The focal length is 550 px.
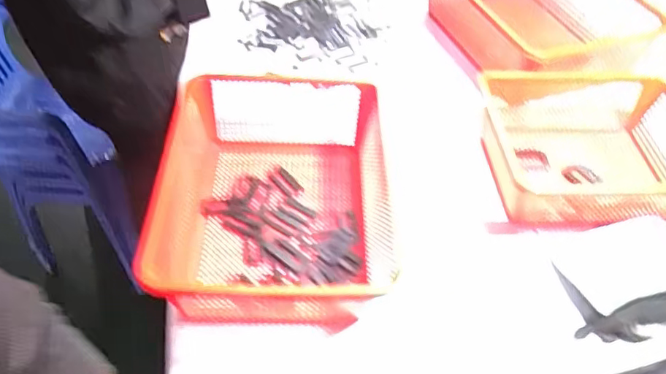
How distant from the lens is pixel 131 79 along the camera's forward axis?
32.71 inches

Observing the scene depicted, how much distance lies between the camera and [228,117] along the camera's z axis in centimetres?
80.2

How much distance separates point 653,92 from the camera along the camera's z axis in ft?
2.885

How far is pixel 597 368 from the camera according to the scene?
63.1cm

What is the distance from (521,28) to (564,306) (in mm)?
794

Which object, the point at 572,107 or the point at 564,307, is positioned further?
the point at 572,107

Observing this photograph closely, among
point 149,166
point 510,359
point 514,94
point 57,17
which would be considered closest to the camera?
point 510,359

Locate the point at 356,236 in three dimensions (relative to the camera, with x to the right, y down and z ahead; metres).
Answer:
(0.030, 0.065, 0.723)

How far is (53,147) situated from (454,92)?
2.506ft

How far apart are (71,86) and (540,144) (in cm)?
76.2

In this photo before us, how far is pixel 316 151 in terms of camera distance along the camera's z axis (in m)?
0.826

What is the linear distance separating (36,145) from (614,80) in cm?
109.8

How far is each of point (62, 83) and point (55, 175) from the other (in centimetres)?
35.8

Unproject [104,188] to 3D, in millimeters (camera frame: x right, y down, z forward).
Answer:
(-494, 4, 1190)

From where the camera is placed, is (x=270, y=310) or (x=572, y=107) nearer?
(x=270, y=310)

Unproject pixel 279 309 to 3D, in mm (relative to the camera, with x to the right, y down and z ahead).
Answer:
(-62, 142, 640)

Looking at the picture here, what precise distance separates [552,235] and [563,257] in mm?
38

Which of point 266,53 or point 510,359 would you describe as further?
point 266,53

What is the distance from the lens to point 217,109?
78.8 cm

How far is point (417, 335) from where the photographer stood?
64.6 centimetres

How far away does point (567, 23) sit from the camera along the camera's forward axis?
127.7cm

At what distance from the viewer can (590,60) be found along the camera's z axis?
95.9 cm

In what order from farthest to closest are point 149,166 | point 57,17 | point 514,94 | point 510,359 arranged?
point 149,166 > point 514,94 > point 57,17 > point 510,359
